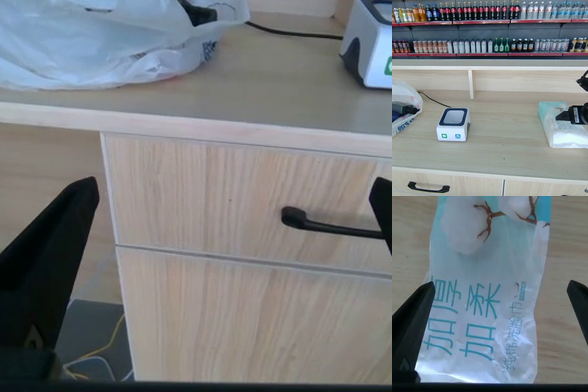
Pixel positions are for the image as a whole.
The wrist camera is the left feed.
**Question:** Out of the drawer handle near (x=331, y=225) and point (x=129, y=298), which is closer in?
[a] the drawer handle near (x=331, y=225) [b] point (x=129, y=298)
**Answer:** [a] the drawer handle near (x=331, y=225)

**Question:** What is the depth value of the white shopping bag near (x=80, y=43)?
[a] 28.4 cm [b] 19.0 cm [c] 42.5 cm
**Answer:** [a] 28.4 cm

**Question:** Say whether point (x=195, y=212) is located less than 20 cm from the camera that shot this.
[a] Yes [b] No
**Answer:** [b] No

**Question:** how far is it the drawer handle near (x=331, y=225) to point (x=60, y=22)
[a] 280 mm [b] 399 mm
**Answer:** [a] 280 mm

